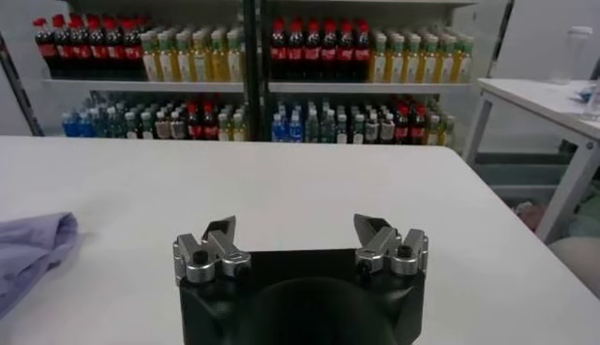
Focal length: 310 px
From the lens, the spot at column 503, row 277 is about 33.5 centimeters away.
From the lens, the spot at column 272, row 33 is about 128.1 centimeters away.
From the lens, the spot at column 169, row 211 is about 42.7 centimeters away.
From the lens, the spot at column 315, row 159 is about 56.7 centimeters away.
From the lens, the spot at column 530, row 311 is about 29.8 centimeters away.
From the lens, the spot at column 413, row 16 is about 153.0 centimeters away.
